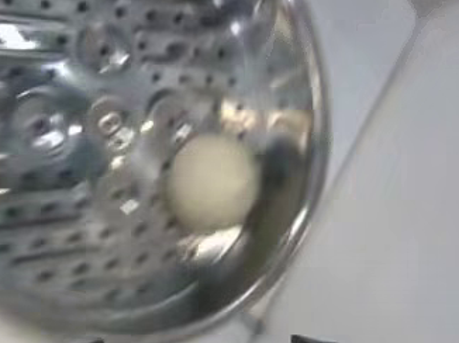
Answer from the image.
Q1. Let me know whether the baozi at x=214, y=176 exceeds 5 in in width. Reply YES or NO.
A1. NO

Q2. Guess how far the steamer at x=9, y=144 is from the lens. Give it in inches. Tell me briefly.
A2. The depth is 11.9 in.

